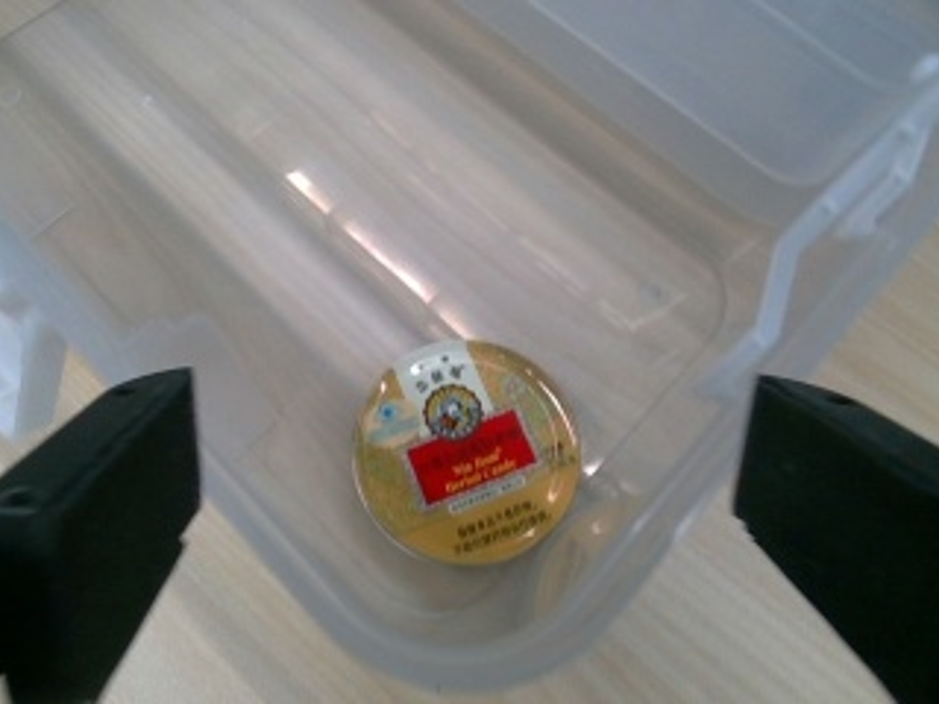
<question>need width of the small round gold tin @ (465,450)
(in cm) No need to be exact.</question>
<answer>It measures about 7 cm.</answer>
